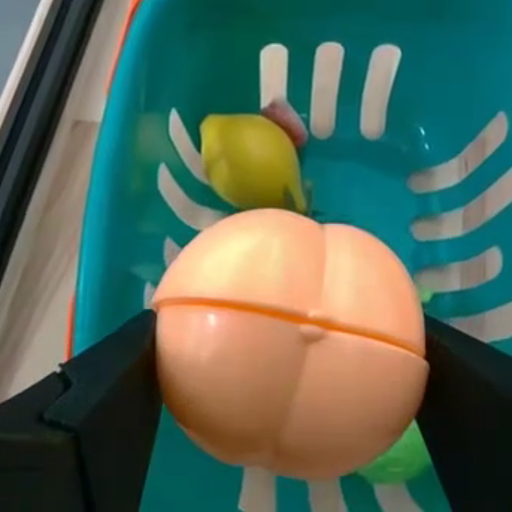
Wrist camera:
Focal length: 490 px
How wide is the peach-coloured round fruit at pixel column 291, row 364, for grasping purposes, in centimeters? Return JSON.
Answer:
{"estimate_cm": 4.9}
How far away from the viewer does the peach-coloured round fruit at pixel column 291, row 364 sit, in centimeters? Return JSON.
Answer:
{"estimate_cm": 8.1}
